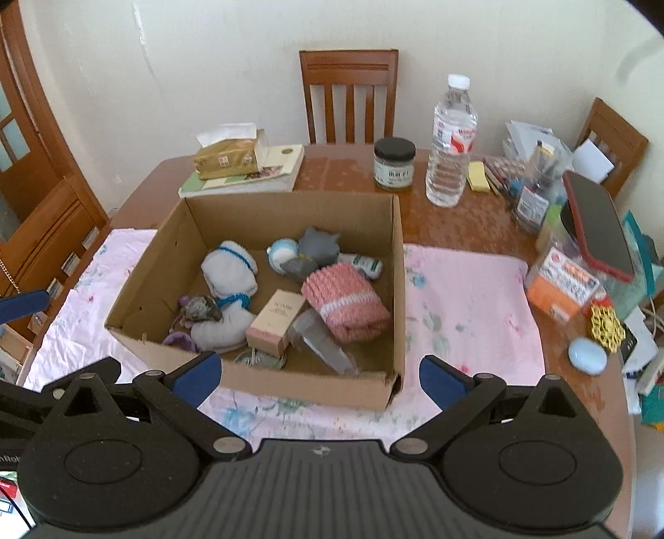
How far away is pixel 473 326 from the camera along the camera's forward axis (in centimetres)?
34.0

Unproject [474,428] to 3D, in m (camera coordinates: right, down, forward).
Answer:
(0.039, 0.037, 0.066)

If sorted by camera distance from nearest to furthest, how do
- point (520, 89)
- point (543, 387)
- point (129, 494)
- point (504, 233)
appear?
point (129, 494) < point (543, 387) < point (504, 233) < point (520, 89)

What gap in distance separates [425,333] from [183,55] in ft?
4.821

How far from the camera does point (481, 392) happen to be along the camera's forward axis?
7.7 cm

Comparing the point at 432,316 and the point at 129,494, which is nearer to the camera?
the point at 129,494

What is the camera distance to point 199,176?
1.831 feet

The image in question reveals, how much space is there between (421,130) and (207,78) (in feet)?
3.217

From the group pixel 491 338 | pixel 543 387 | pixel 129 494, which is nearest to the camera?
pixel 129 494

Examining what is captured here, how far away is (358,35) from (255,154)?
0.833 meters

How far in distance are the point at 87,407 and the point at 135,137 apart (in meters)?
1.851

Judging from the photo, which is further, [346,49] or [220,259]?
[346,49]

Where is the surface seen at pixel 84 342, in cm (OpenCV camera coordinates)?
(-37.0, 9.1, 37.1)

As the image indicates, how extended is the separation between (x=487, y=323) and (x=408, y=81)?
1087mm

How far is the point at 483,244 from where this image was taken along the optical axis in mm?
423

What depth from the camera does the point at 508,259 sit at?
1.278 ft

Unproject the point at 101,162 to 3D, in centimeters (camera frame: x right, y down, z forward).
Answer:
(-144.3, -79.8, 153.0)

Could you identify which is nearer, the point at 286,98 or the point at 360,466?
the point at 360,466

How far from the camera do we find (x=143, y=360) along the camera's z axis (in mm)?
315

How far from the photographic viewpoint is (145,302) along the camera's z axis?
1.060ft

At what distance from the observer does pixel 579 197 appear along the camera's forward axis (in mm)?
245

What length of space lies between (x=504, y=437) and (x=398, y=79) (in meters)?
1.298

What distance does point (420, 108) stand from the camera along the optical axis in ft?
3.530
